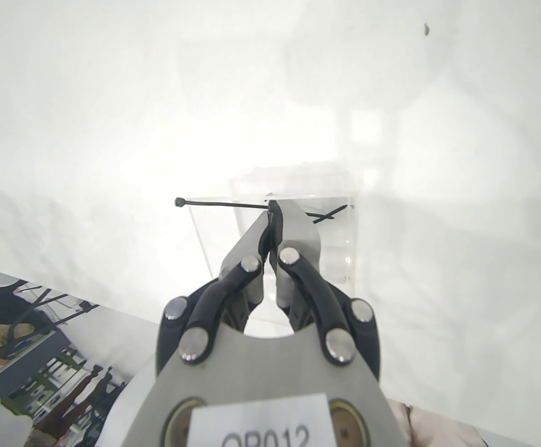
the point at (115, 363) camera depth: 116.6 inches
the point at (282, 194) depth value: 5.3 inches
the point at (387, 57) distance from lens: 3.5 inches
farther item, the point at (100, 105) vs the point at (91, 258): The point at (91, 258)
estimated depth of the point at (205, 147): 5.4 inches
direct distance the point at (282, 194)–the point at (387, 57): 3.4 inches
distance between the point at (205, 147) and the point at (115, 363): 174.8 inches
